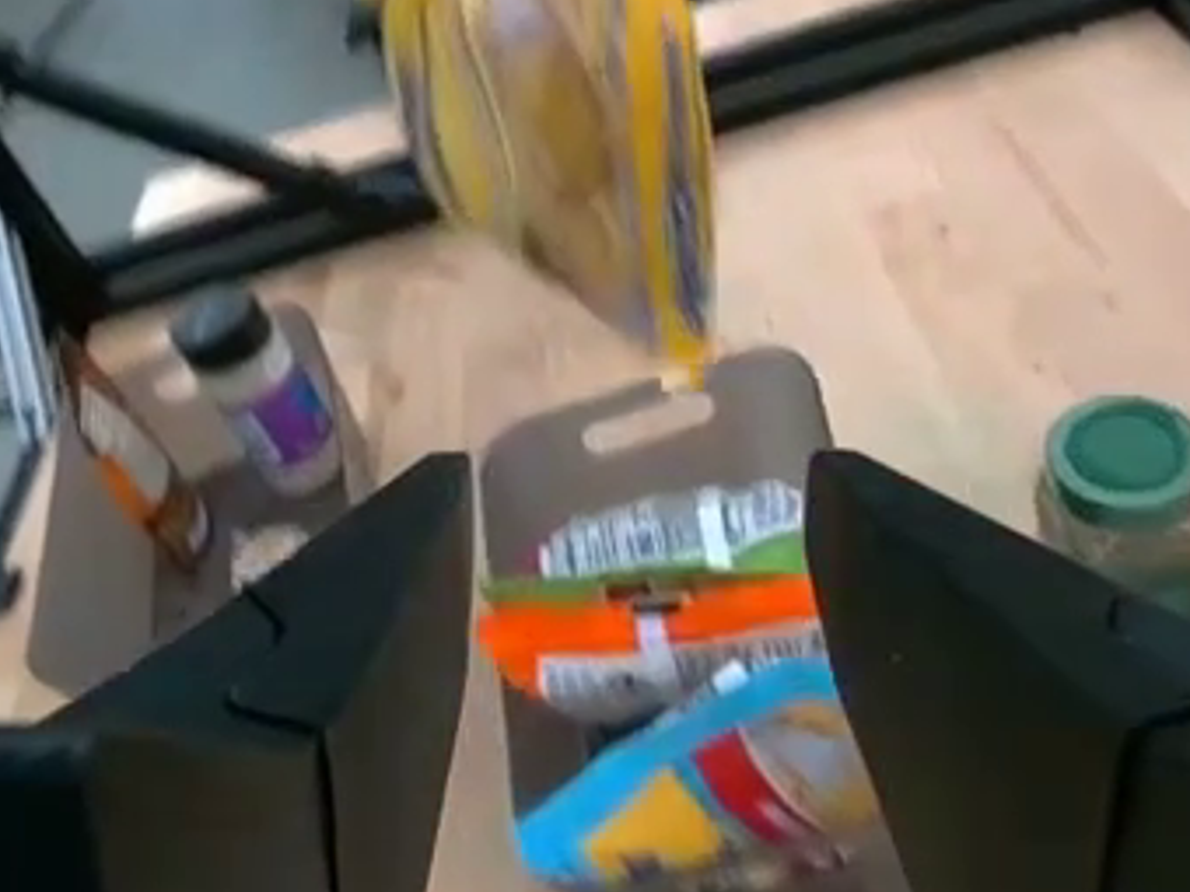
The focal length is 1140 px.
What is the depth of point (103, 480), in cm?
57.2
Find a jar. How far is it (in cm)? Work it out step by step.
Position in the image: (278, 404)
Edge pixels: (199, 295), (328, 482)
Size in pixels = √((328 - 199)² + (482 - 295)²) = 227 px
Real size ≈ 11.7 cm
Distance from the camera = focal length · real size / size in pixels = 1140 · 11.7 / 227 = 58.8 cm
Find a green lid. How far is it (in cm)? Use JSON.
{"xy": [1125, 452], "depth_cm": 34.0}
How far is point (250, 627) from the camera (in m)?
0.069
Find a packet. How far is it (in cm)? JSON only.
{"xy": [726, 788], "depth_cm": 31.0}
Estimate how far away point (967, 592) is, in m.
0.075
